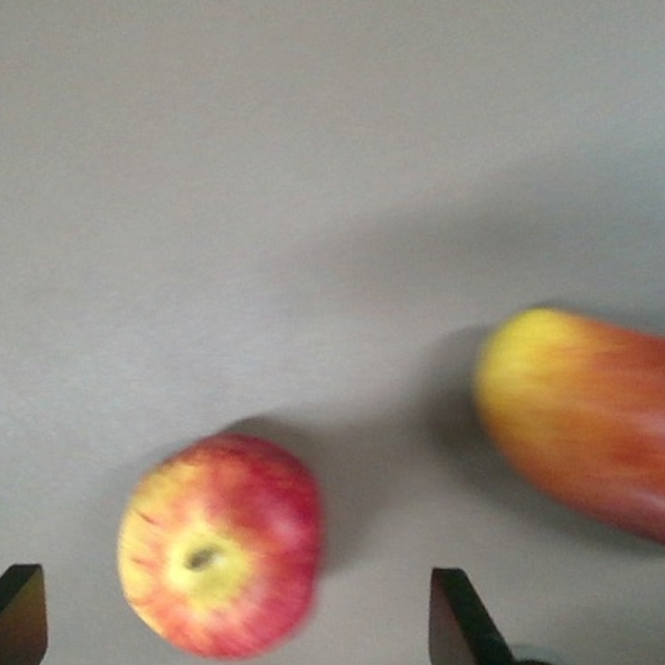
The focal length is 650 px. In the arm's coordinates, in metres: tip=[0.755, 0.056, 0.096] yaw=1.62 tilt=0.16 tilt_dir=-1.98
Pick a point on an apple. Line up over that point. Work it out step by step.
Apple: at (223, 524)
Going straight down, the gripper lands at: (261, 556)
Gap right in the image ≈ -0.012 m
Gap up in the image ≈ 0.010 m
Image right, in the arm's axes = (cos(yaw), sin(yaw)) = (cos(1.62), sin(1.62)) = (-0.049, 0.999)
Image up, in the arm's axes = (-sin(yaw), cos(yaw)) = (-0.999, -0.049)
Move = gap right × image right + gap up × image up = -0.012 × (-0.049, 0.999) + 0.010 × (-0.999, -0.049) = (-0.009, -0.012) m
New position = tip + move = (0.755, 0.056) + (-0.009, -0.012) = (0.746, 0.044) m
Distance to move = √((-0.009)² + (-0.012)²) = 0.015 m
Lined up already (within 0.02 m)? 0.015 < 0.02, so yes
